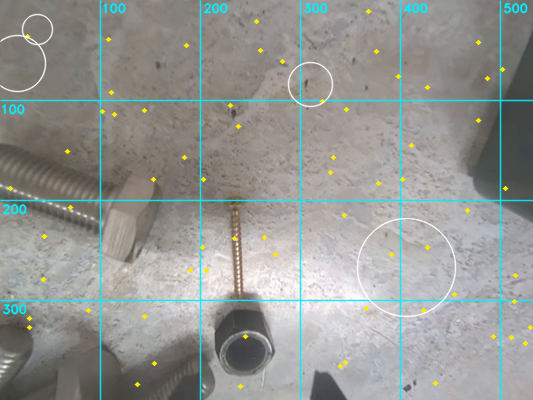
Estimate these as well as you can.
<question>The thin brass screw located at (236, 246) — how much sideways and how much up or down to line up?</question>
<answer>0.6 cm left / 1.5 cm up</answer>
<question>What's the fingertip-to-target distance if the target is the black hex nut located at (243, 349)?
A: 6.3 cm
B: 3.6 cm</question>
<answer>B: 3.6 cm</answer>
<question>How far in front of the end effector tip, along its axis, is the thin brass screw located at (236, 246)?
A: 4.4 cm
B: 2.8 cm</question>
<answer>A: 4.4 cm</answer>
